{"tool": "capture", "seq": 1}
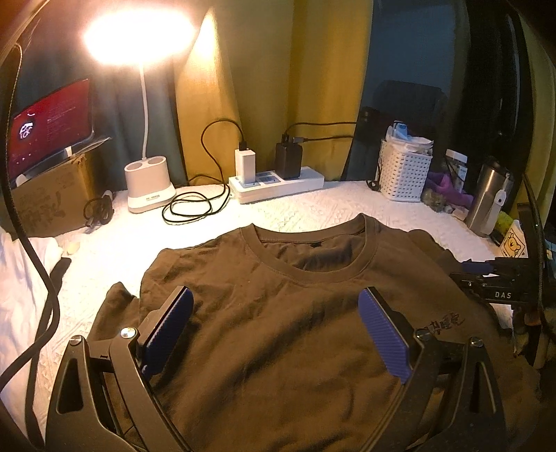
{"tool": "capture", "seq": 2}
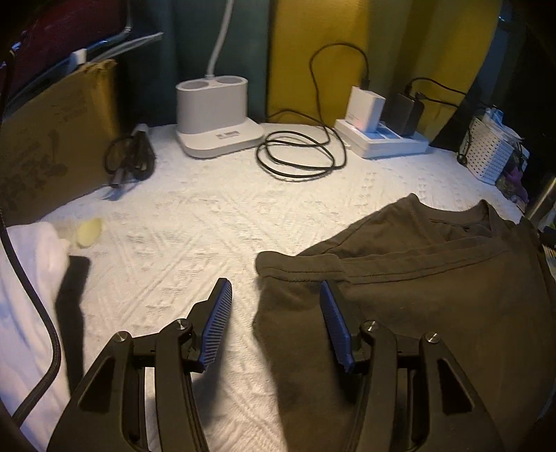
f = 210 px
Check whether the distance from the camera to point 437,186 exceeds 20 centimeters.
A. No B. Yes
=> B
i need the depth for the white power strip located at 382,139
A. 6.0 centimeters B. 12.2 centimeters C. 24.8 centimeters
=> C
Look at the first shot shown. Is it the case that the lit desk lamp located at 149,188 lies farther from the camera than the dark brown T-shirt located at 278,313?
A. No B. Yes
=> B
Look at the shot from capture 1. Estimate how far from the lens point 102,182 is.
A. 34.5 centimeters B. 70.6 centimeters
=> A
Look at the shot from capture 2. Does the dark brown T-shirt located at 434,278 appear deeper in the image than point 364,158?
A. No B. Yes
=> A
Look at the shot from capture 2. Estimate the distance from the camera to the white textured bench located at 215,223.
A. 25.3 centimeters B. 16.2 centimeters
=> B
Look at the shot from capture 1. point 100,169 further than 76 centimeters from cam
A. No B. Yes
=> A
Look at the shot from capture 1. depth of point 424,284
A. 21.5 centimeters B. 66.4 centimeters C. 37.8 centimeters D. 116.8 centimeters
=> A
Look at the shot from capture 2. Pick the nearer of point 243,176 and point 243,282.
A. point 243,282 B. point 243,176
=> A
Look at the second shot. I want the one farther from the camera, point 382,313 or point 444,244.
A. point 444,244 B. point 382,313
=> A
